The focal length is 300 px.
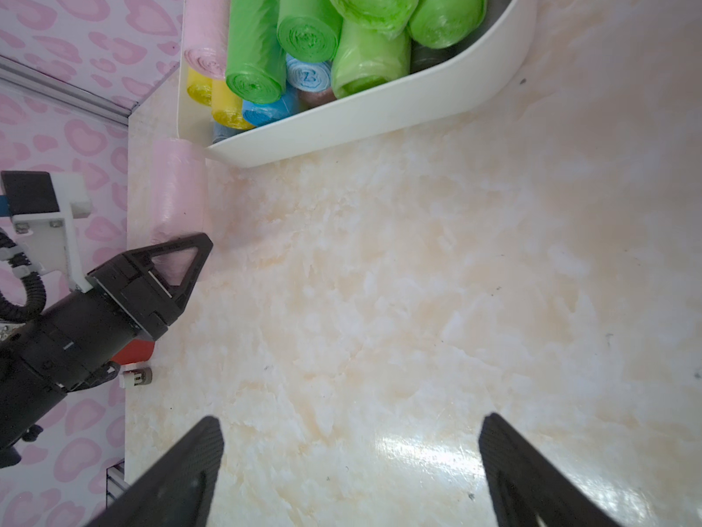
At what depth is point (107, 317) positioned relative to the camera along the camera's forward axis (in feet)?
0.771

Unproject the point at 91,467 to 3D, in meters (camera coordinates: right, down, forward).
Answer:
(-0.538, 0.395, 0.598)

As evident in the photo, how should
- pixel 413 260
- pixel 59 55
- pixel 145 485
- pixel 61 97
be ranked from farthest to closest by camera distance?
1. pixel 61 97
2. pixel 59 55
3. pixel 413 260
4. pixel 145 485

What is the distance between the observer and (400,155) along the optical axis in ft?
0.882

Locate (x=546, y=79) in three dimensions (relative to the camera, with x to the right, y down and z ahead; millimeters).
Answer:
(137, -120, 209)

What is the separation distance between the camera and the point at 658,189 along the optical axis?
0.579 feet

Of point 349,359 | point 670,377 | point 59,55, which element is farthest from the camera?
point 59,55

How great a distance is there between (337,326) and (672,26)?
303 mm

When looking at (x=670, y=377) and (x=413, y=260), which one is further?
(x=413, y=260)

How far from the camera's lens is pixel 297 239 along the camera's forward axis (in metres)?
0.337

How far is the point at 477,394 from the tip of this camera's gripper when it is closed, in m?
0.167

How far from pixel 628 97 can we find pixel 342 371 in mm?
287

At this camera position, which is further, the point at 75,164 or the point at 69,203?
the point at 75,164

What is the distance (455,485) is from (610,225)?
0.672 ft

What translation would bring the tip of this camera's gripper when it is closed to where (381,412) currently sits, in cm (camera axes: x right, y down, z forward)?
(2.9, 7.5, 17.2)

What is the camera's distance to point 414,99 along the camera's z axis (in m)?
0.205

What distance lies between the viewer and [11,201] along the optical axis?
0.661 feet

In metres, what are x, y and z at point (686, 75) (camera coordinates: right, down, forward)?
(0.191, -0.100, 0.172)

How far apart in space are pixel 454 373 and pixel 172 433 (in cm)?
47.7

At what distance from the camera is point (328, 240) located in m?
0.311

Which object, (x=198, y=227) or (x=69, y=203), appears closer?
(x=69, y=203)

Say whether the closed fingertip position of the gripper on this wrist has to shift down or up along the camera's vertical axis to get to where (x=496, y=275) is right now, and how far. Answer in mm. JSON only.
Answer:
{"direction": "up", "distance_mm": 43}

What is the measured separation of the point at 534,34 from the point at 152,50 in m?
0.616

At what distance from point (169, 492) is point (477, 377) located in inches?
8.32

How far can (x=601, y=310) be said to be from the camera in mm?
187

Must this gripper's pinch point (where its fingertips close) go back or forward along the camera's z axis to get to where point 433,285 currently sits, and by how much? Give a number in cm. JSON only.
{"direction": "forward", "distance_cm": 15.2}

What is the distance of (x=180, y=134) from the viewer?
340 millimetres
